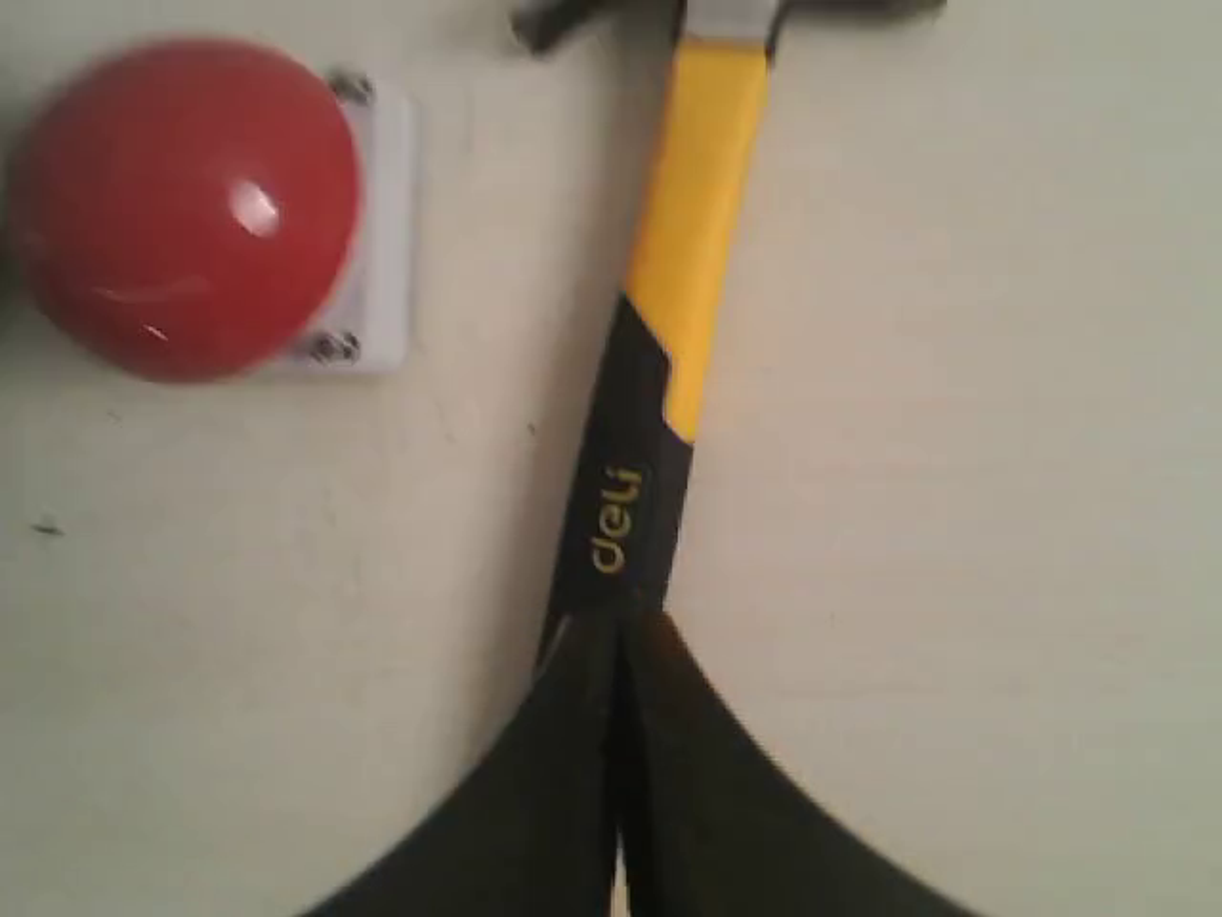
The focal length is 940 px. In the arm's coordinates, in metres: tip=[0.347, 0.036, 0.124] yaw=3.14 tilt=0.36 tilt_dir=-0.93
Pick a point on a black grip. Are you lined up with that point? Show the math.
Black grip: at (623, 518)
Where the gripper would land: (719, 507)
Gap right in the picture ≈ -0.023 m
Gap up in the picture ≈ 0.000 m
Picture right, in the arm's axes = (cos(yaw), sin(yaw)) = (cos(3.14), sin(3.14)) = (-1.000, 0.002)
Picture up, in the arm's axes = (-sin(yaw), cos(yaw)) = (-0.002, -1.000)
Move = gap right × picture right + gap up × picture up = -0.023 × (-1.000, 0.002) + 0.000 × (-0.002, -1.000) = (0.023, 0.000) m
Goal = tip + move = (0.347, 0.036) + (0.023, 0.000) = (0.370, 0.036) m
Length of the move = √(0.023² + 0.000²) = 0.023 m
Lined up (within 0.02 m)? 0.023 ≥ 0.02, so no
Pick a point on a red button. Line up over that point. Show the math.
Red button: at (186, 209)
Where the gripper would land: (719, 507)
Gap right in the picture ≈ -0.125 m
Gap up in the picture ≈ 0.075 m
Picture right, in the arm's axes = (cos(yaw), sin(yaw)) = (cos(3.14), sin(3.14)) = (-1.000, 0.002)
Picture up, in the arm's axes = (-sin(yaw), cos(yaw)) = (-0.002, -1.000)
Move = gap right × picture right + gap up × picture up = -0.125 × (-1.000, 0.002) + 0.075 × (-0.002, -1.000) = (0.125, -0.075) m
Goal = tip + move = (0.347, 0.036) + (0.125, -0.075) = (0.472, -0.039) m
Length of the move = √(0.125² + (-0.075)²) = 0.146 m
Already lined up (within 0.02 m)? 0.146 ≥ 0.02, so no
